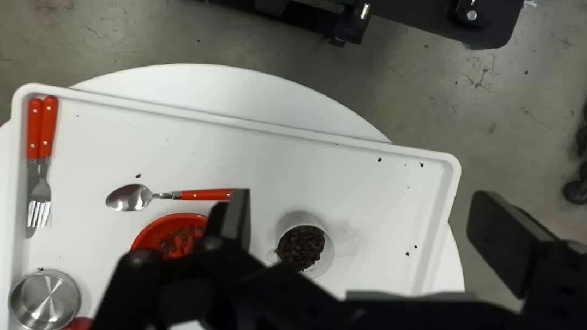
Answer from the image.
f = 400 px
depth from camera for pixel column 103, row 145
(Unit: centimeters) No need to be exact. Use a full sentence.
The estimated depth of pixel column 103, row 145 from the camera is 58 cm.
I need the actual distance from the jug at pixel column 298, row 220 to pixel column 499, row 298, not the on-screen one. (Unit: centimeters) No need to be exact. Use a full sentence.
The distance from the jug at pixel column 298, row 220 to pixel column 499, row 298 is 129 cm.
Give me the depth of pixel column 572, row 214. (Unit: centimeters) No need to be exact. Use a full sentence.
Pixel column 572, row 214 has a depth from the camera of 149 cm.
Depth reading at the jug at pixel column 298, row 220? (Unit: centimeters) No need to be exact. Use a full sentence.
The distance from the camera to the jug at pixel column 298, row 220 is 61 cm.
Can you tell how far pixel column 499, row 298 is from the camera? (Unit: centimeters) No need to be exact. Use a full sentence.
The estimated depth of pixel column 499, row 298 from the camera is 155 cm.
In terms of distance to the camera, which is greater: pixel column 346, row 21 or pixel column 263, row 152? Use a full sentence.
Comparing pixel column 263, row 152 and pixel column 346, row 21, the more distant object is pixel column 263, row 152.
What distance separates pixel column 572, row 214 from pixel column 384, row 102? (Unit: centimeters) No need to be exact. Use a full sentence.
A string stretched from pixel column 572, row 214 to pixel column 384, row 102 would measure 81 cm.
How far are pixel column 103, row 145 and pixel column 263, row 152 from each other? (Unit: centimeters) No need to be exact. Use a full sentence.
The distance of pixel column 103, row 145 from pixel column 263, row 152 is about 23 cm.
